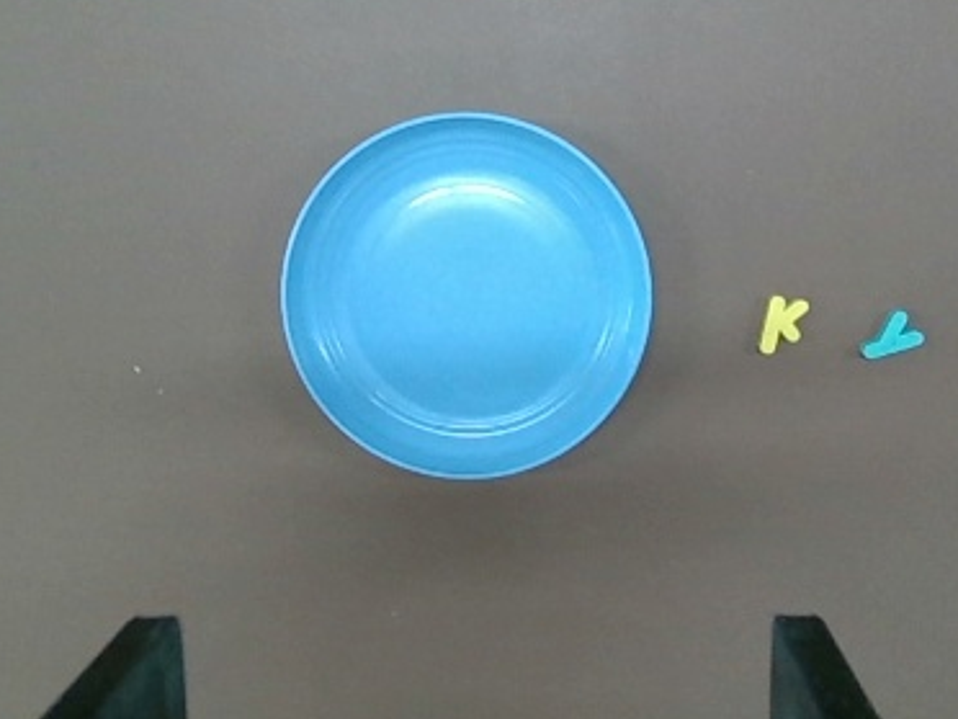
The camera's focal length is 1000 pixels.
claw tip to the blue plate at (464,261) distance (m) = 0.391
